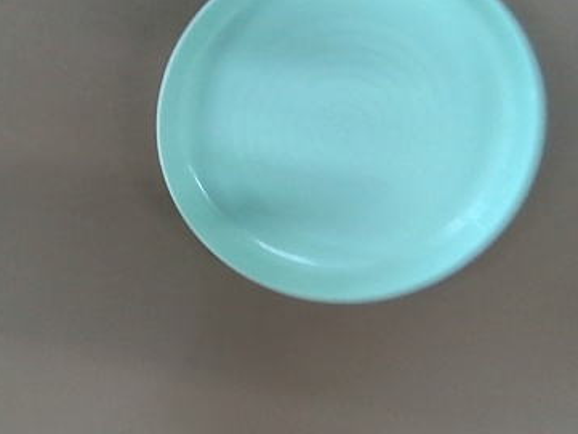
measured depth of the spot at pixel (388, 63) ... 30.5 centimetres
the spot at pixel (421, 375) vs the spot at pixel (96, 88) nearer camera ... The spot at pixel (96, 88)
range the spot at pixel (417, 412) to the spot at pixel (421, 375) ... 3.1 centimetres
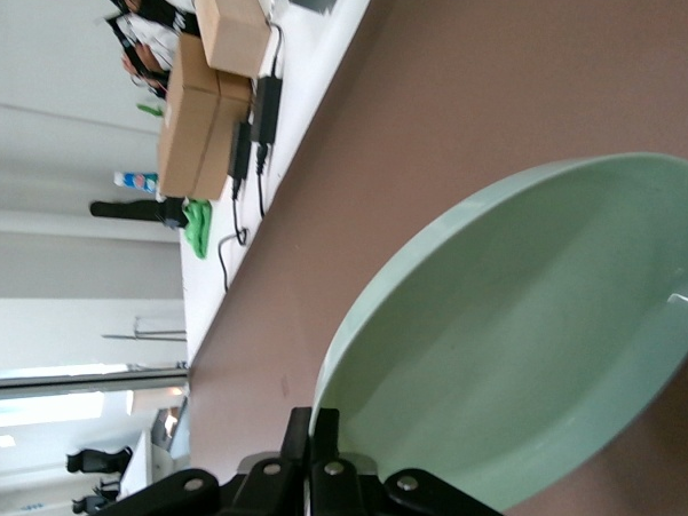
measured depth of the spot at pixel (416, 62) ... 39.8 centimetres
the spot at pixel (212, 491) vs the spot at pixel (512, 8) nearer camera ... The spot at pixel (212, 491)
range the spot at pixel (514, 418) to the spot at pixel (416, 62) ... 31.6 centimetres
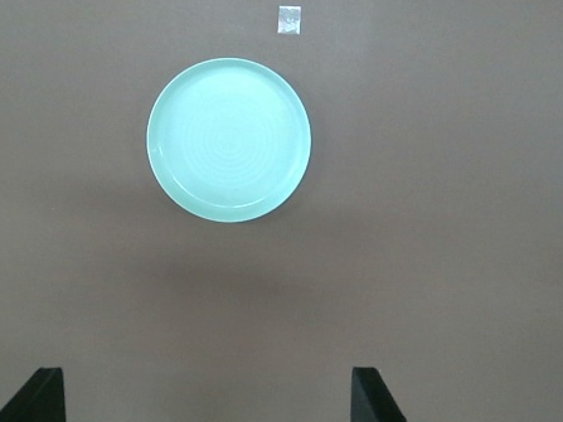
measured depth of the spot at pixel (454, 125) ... 57.1 centimetres
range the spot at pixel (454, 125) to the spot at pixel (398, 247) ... 15.5 centimetres
